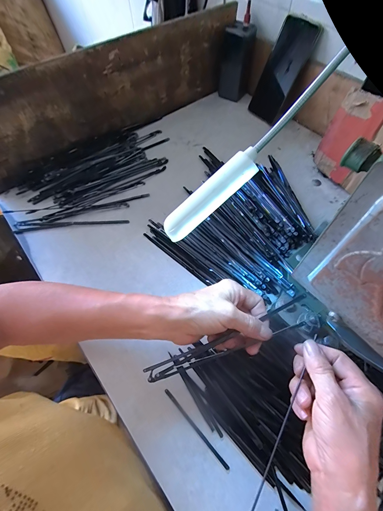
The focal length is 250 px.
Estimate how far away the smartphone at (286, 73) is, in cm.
50.1
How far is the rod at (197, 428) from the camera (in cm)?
28.0
